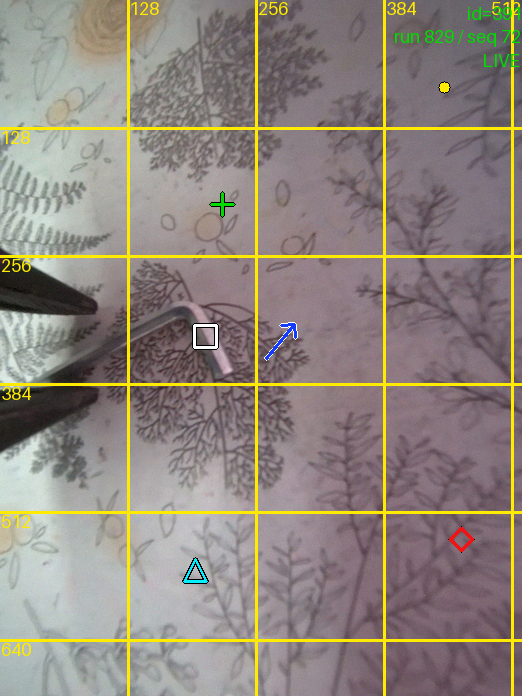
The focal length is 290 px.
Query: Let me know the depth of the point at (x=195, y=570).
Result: roughly 3.1 inches
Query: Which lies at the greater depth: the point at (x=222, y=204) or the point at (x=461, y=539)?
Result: the point at (x=222, y=204)
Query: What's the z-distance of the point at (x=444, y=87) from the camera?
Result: roughly 3.1 inches
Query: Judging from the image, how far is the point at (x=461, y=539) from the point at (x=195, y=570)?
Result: roughly 2.5 inches
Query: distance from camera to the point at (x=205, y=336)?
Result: roughly 3.4 inches
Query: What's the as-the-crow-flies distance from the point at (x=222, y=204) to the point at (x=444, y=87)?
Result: roughly 2.4 inches
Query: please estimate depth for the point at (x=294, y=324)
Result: roughly 3.2 inches
